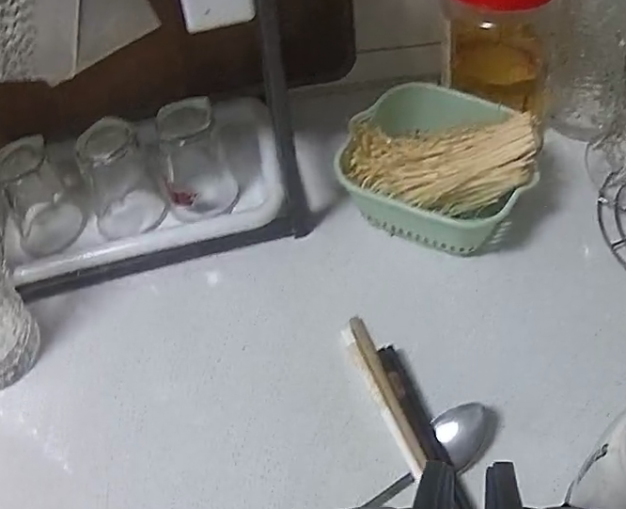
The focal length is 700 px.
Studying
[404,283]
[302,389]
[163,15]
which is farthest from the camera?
[404,283]

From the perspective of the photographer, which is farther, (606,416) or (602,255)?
(602,255)

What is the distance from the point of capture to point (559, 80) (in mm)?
585

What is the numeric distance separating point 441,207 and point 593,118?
0.600ft

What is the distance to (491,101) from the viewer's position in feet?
1.84

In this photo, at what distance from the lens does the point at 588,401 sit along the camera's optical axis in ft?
1.47

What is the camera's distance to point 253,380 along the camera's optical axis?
1.599 feet

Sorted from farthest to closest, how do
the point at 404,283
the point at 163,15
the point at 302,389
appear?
the point at 404,283 → the point at 302,389 → the point at 163,15

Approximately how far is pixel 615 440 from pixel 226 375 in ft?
0.90

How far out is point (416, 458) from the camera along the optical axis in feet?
1.40

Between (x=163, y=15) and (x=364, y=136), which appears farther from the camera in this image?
(x=364, y=136)

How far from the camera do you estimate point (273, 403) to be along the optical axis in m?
0.47

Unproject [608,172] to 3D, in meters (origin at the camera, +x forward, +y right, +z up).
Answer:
(0.582, 0.257, 0.076)

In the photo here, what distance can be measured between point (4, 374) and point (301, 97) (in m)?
0.37

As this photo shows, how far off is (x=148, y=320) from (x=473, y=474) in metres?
0.27

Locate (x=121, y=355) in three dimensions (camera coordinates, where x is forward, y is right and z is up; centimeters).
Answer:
(51.2, -14.5, -7.1)

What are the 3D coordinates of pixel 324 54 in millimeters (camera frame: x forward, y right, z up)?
(537, 5, 156)

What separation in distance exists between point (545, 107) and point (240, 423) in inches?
15.13

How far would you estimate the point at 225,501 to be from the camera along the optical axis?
433 mm

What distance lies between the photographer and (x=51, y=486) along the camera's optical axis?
0.45 metres

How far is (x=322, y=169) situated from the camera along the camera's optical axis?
0.61 metres

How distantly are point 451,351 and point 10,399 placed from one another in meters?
0.33

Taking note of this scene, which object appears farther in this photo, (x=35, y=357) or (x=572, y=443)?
(x=35, y=357)
